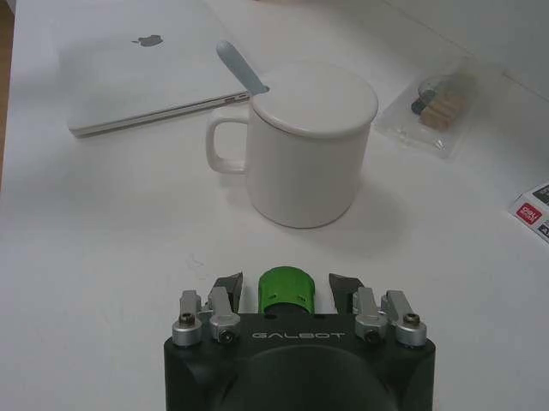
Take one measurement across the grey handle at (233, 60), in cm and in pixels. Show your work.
True size ≈ 3.9 cm
Opposite edges: (219, 43), (260, 93)
Size in pixels = √((260 − 219)² + (93 − 43)²) = 65 px
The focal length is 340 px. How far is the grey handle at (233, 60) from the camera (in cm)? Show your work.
Depth = focal length × true size / size in pixels = 340 × 3.9 / 65 = 20.4 cm
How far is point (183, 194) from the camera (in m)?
0.285
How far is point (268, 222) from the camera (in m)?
0.270
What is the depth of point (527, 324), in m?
0.223
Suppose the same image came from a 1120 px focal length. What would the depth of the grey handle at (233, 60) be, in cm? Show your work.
Depth = focal length × true size / size in pixels = 1120 × 3.9 / 65 = 67.2 cm
